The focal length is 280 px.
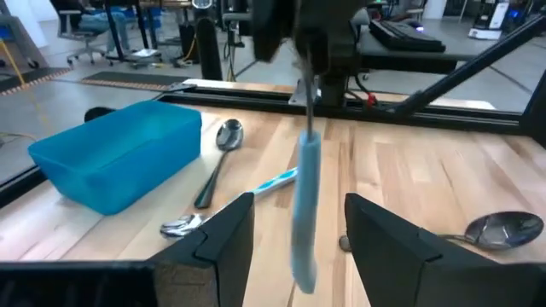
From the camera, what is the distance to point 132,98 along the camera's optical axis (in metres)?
2.876

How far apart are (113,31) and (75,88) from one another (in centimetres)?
114.1

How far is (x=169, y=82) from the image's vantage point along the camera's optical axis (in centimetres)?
328.9

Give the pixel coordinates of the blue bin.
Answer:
(112,162)

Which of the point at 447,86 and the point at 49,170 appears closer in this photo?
the point at 49,170

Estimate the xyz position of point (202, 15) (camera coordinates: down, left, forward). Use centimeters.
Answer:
(-84.0, 43.6, 164.4)

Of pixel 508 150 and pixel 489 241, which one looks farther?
pixel 508 150

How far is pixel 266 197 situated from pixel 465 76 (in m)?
0.400

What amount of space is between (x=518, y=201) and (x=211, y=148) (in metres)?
0.427

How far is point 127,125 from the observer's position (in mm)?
430

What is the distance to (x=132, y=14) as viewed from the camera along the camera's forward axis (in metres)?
4.019

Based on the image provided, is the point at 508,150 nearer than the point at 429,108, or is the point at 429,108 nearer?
the point at 508,150

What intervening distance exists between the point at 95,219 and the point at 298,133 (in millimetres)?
325

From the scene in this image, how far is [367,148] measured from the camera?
1.480ft

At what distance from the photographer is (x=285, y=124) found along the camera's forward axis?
0.528 m

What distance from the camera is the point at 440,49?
76.9cm

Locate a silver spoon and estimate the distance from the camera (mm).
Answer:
(207, 191), 355 mm

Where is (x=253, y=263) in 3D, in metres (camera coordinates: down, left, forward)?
(0.103, 0.021, 0.265)

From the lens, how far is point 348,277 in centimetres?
25.1

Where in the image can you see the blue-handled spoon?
[304, 200]
